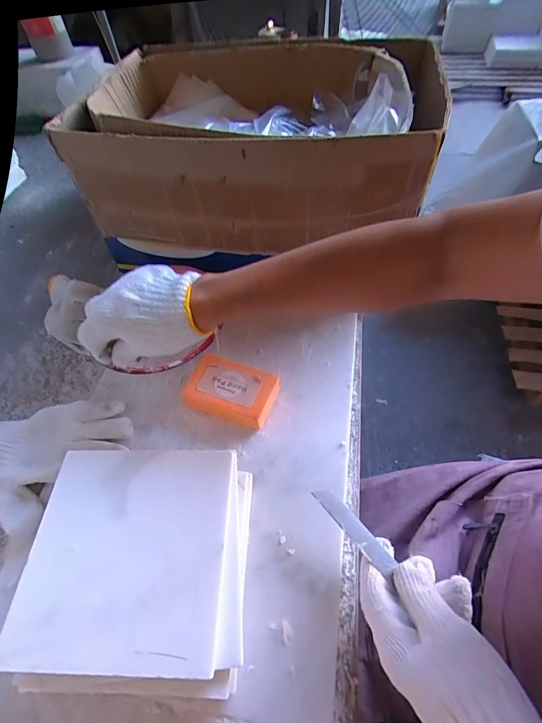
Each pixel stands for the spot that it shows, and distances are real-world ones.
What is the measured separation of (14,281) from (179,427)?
0.411 meters

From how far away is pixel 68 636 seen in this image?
243mm

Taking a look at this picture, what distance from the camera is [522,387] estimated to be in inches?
43.15

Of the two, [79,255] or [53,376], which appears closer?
[53,376]

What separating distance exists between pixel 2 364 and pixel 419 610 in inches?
21.52

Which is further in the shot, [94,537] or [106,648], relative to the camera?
[94,537]

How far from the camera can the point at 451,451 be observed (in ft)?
3.609

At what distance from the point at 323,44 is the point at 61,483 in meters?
0.603

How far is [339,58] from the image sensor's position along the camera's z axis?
489 millimetres

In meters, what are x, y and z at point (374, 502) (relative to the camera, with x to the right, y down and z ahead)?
(0.140, 0.190, 0.476)

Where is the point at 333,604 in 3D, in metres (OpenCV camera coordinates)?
(0.052, 0.202, 0.295)

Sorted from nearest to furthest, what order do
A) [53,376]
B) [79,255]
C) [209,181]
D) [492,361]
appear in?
1. [209,181]
2. [53,376]
3. [79,255]
4. [492,361]

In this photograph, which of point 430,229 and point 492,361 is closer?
point 430,229

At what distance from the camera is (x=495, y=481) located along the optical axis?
14.61 inches

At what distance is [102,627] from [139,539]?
5.7 cm

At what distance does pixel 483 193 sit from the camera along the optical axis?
3.695 ft

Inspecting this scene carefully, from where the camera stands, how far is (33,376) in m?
0.458

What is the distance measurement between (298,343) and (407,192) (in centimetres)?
20.2

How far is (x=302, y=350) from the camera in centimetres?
44.4

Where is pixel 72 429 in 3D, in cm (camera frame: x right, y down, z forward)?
(-21.6, 7.5, 38.5)

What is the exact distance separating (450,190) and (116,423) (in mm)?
1200

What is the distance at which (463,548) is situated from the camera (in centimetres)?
34.3

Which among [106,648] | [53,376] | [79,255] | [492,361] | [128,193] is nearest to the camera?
[106,648]
